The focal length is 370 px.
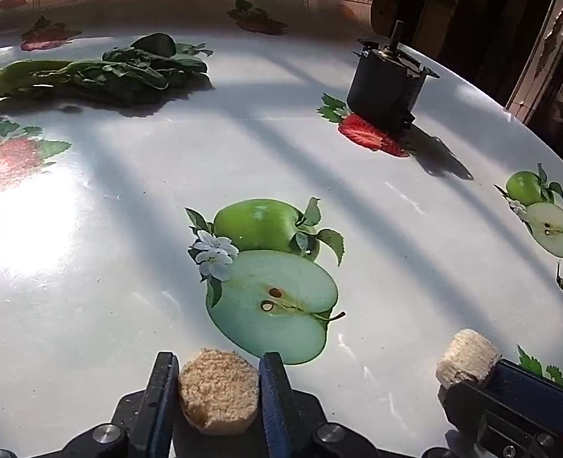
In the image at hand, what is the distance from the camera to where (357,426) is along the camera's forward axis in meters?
0.122

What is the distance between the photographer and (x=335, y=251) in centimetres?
18.2

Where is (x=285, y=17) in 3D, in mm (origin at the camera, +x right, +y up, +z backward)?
(17, 297, -455)

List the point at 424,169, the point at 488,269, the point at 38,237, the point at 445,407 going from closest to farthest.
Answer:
the point at 445,407 → the point at 38,237 → the point at 488,269 → the point at 424,169

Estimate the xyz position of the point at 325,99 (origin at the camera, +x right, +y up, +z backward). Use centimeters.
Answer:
(4.1, 11.3, -30.6)

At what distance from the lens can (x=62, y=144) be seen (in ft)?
0.636

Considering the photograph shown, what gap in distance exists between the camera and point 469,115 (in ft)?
1.148

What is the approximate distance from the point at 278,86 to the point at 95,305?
243 mm

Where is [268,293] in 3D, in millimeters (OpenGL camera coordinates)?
(-6, -27, -154)

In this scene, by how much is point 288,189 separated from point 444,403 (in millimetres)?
136

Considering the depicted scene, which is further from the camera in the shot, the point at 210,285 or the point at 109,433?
the point at 210,285

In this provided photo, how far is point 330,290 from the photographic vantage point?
16.4 centimetres

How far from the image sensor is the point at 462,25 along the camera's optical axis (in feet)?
3.236

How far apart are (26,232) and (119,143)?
83 mm

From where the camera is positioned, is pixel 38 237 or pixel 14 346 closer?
pixel 14 346

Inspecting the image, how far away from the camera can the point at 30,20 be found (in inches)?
12.92

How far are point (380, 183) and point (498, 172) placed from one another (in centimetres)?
15.9

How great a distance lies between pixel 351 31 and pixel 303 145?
1.180ft

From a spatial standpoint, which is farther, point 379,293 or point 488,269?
point 488,269

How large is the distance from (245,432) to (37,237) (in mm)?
126

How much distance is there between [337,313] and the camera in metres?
0.156

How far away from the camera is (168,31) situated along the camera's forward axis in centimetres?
36.8

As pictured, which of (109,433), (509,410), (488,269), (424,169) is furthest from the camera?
(424,169)
